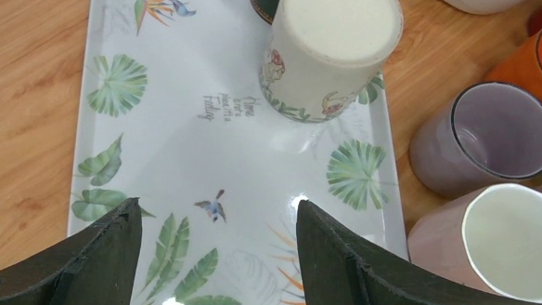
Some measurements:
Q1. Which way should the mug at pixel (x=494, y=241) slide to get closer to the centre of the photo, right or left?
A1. left

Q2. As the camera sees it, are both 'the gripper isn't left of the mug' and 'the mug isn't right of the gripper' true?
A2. no

